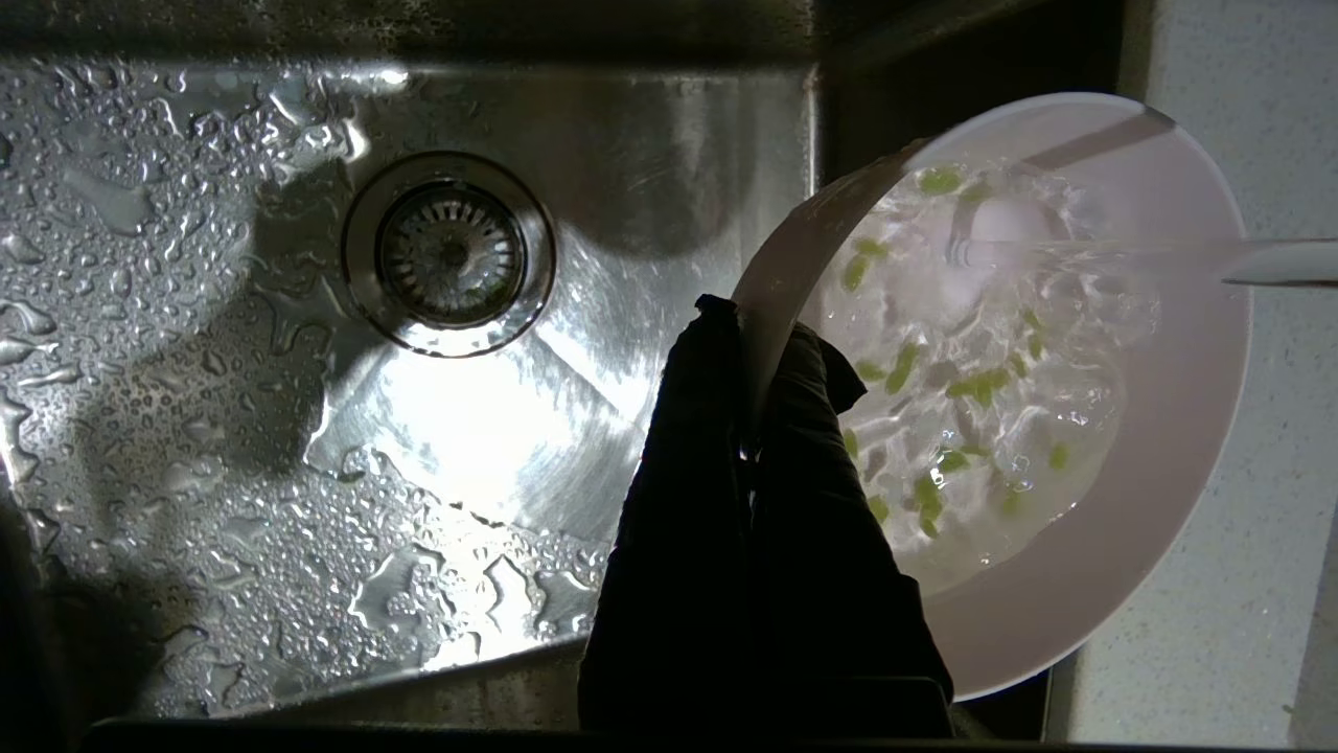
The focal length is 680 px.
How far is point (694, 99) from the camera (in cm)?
41.3
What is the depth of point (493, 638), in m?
0.451
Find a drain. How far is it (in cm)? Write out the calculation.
Location: (447, 236)
Edge pixels: (343, 255), (553, 255)
Span in pixels = 553 - 343 = 210 px
Physical span ≈ 11.5 cm
Depth = focal length * physical span / span in pixels = 680 * 11.5 / 210 = 37.2 cm
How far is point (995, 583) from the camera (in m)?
0.185
